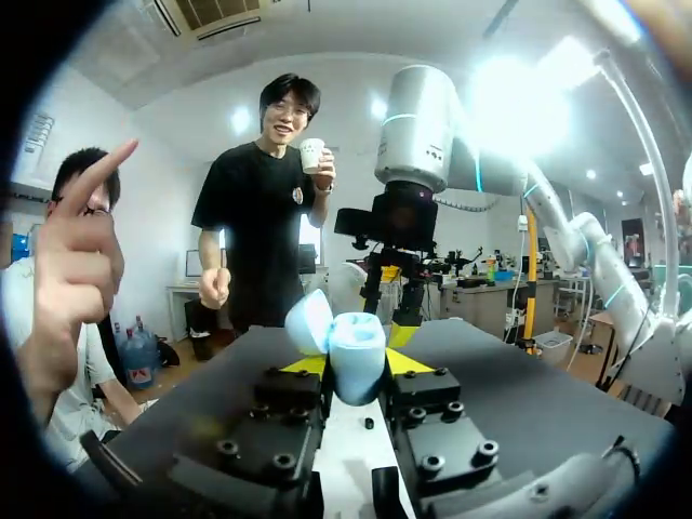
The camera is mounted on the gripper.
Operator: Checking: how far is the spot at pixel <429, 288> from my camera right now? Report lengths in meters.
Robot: 2.18
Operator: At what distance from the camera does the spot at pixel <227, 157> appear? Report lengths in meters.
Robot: 0.60
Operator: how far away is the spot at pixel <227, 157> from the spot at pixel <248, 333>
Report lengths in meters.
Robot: 0.57
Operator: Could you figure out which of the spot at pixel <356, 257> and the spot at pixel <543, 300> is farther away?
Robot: spot at pixel <356, 257>
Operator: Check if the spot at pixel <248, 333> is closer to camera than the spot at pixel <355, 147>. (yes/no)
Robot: Yes.
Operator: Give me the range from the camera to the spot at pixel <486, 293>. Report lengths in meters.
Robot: 1.43
